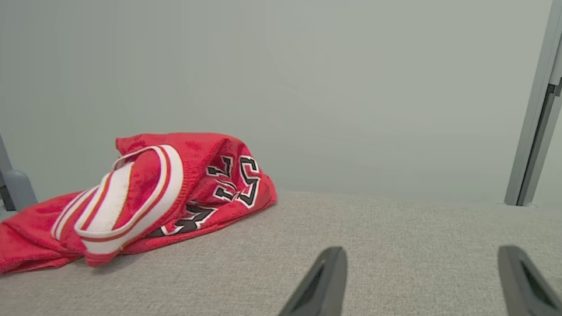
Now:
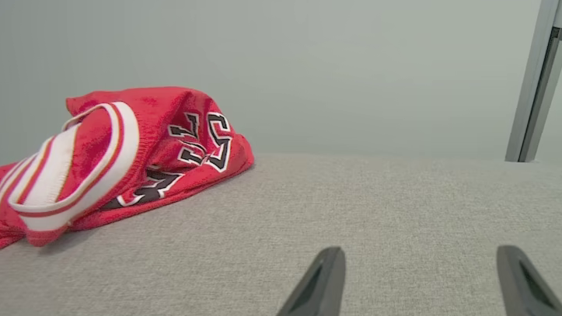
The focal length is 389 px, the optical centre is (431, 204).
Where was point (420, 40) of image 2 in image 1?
[429, 92]
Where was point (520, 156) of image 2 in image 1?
[516, 204]
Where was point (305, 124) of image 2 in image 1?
[319, 164]
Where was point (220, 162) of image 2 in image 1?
[249, 199]
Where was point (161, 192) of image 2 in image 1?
[198, 224]
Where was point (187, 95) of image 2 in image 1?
[225, 141]
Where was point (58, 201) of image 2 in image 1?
[115, 229]
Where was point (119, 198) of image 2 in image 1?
[162, 228]
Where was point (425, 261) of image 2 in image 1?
[424, 292]
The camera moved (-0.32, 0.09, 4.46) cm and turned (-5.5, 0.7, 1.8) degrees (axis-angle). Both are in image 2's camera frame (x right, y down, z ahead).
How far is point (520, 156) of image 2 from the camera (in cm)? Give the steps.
In image 1: (516, 204)
Lens distortion: small
Without the rotation = (516, 204) rotated by (5.5, -0.7, -1.8) degrees = (511, 164)
Disparity in x = 511 - 520 = -9 px, too small to triangulate
Depth ≈ 78.3 cm
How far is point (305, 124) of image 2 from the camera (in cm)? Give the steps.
In image 1: (319, 164)
Lens distortion: small
Without the rotation = (319, 164) rotated by (5.5, -0.7, -1.8) degrees = (310, 129)
Disparity in x = 310 - 305 = 5 px, too small to triangulate
Depth ≈ 68.1 cm
